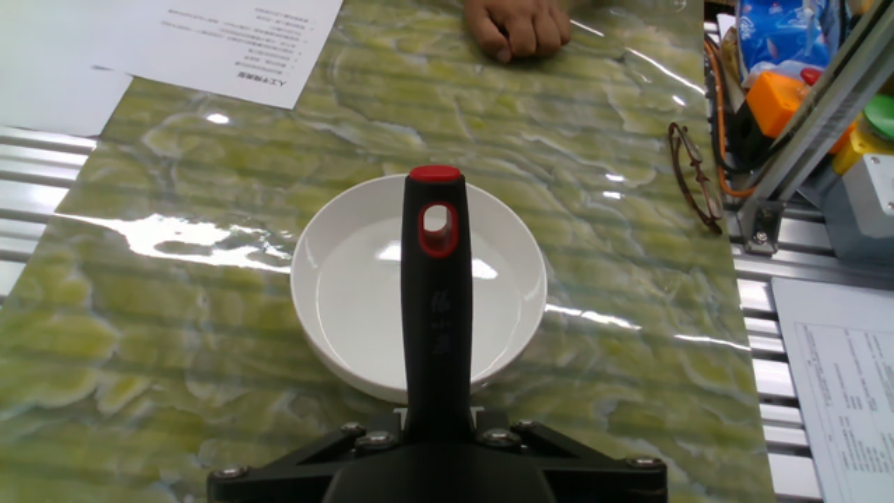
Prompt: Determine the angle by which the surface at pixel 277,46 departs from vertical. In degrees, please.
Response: 89

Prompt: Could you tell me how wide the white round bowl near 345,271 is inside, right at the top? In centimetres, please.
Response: 17.4

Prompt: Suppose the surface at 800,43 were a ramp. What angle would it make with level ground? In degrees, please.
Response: 29

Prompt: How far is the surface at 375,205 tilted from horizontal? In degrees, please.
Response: 75

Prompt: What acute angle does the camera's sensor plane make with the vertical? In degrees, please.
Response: 56

